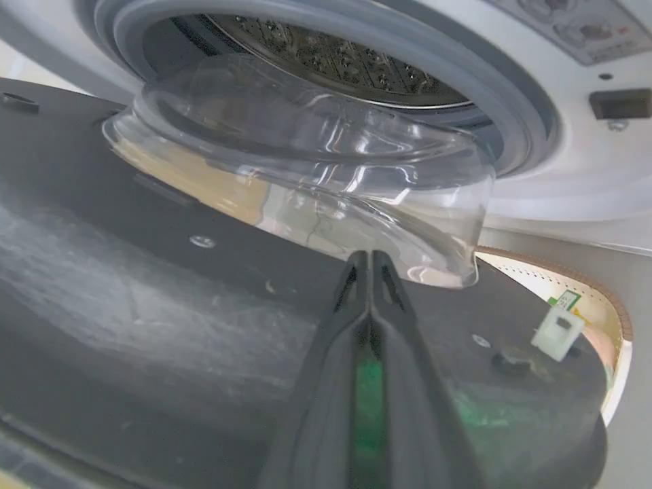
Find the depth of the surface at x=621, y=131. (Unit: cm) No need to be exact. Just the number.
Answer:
14
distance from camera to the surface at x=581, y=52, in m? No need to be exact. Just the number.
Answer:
0.10
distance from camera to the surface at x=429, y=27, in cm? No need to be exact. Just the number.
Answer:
12
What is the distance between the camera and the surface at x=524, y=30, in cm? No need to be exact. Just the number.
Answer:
10
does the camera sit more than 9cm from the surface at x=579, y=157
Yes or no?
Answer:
yes
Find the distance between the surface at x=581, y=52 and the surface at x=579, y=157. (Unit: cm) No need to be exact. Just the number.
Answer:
11
